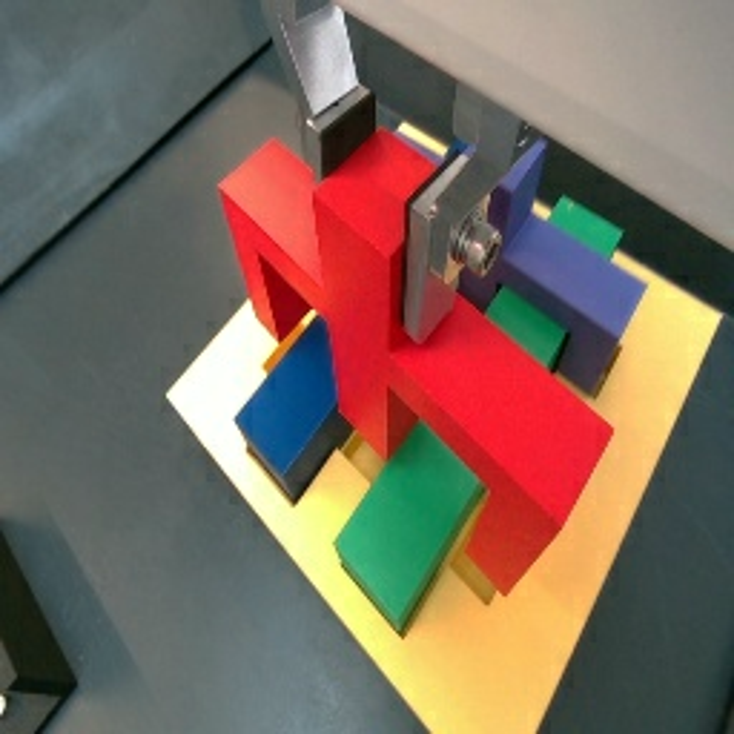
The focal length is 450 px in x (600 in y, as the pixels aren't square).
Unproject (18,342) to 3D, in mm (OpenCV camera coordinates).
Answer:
(-280, -15, 365)

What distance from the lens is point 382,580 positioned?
0.19 m

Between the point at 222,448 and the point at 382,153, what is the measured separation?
0.16 metres

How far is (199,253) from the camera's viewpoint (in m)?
0.38

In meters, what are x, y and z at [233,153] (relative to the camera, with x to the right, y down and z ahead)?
(-0.121, -0.155, 0.431)

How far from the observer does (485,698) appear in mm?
190

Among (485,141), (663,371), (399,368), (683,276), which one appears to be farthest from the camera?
(683,276)

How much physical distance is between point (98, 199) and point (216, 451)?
0.952 feet

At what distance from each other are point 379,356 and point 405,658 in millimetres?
109

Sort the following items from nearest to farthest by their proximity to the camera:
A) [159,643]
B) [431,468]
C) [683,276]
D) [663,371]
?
[431,468] → [663,371] → [159,643] → [683,276]

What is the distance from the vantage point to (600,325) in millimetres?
208

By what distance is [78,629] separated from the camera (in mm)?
272

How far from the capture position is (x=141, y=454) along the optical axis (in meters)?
0.31

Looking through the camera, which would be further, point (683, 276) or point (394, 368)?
point (683, 276)

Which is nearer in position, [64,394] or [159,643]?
[159,643]

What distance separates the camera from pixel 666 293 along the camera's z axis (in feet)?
0.85

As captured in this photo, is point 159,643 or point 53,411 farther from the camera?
point 53,411

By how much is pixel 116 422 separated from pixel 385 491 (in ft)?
0.74

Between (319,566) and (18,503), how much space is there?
0.772ft

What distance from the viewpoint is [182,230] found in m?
0.40

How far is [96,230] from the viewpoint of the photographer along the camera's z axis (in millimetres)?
409

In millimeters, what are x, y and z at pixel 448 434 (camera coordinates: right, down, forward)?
(30, 17, 150)

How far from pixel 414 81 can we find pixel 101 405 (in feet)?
1.18
